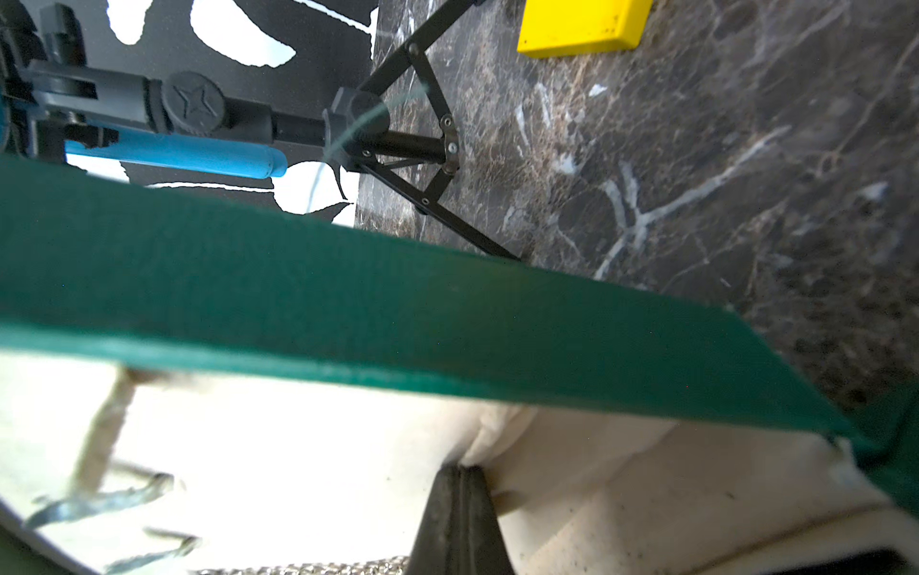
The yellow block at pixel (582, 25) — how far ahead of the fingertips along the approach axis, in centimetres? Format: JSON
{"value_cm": 10.1}

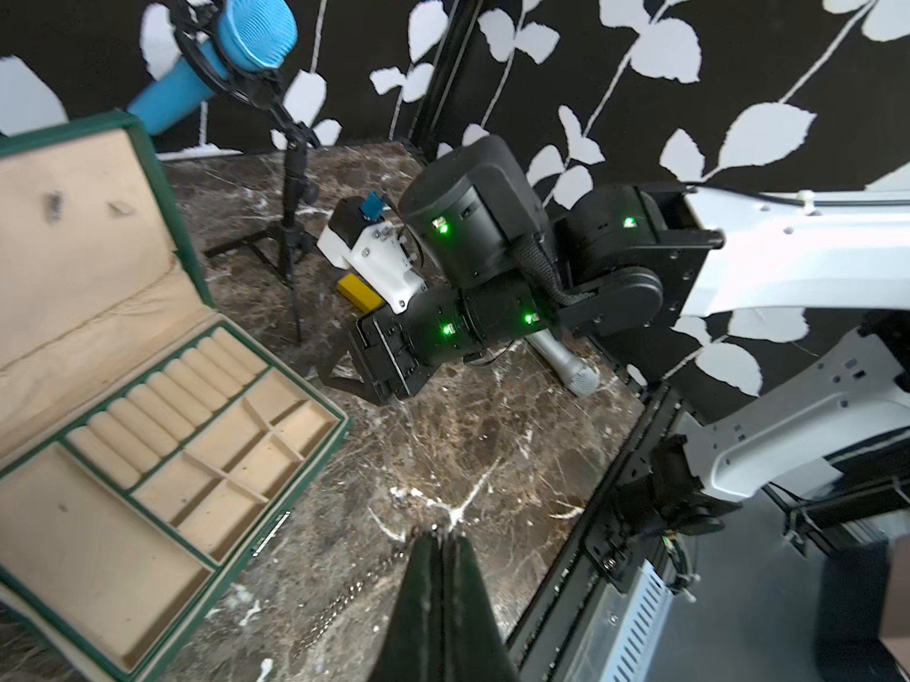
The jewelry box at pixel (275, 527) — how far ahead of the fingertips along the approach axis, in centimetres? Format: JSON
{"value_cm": 16.4}

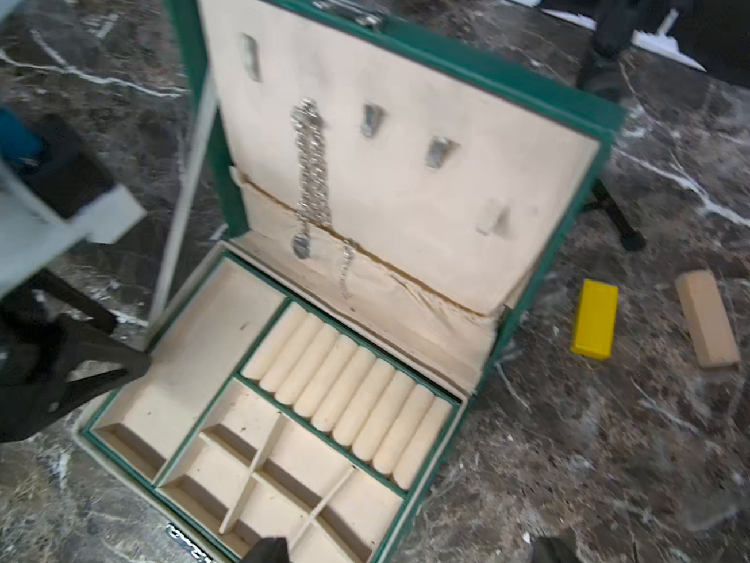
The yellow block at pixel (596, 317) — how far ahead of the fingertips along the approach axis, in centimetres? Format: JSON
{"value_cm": 23.4}

